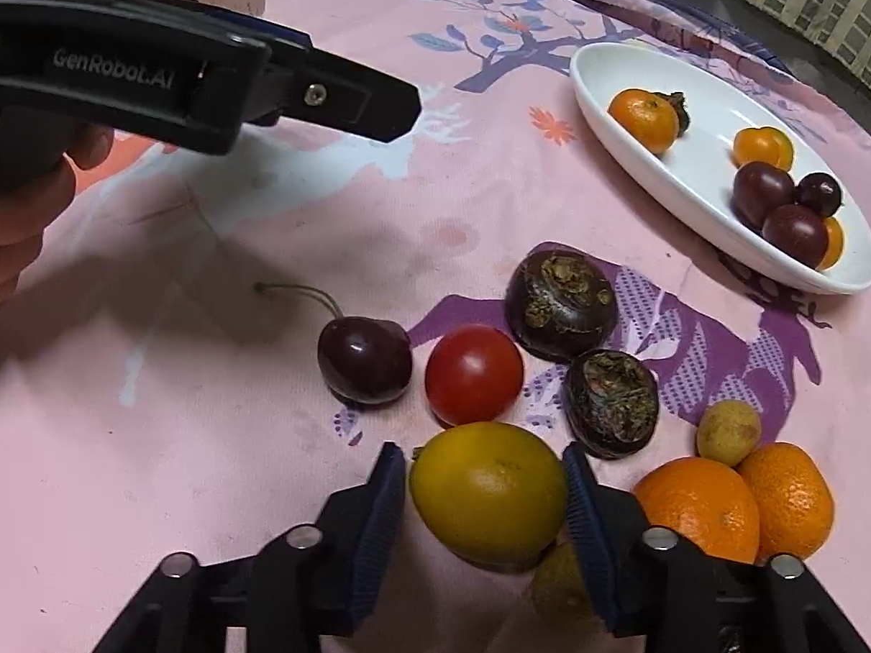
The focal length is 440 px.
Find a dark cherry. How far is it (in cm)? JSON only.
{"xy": [364, 359], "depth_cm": 11.9}
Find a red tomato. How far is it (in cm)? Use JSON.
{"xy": [475, 372], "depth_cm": 12.4}
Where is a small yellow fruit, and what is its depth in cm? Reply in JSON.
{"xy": [728, 432], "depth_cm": 13.4}
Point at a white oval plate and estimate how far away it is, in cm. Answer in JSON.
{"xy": [697, 169], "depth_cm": 24.8}
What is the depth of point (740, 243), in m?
0.177
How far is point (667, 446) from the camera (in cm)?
14.9
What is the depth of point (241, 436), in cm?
12.1
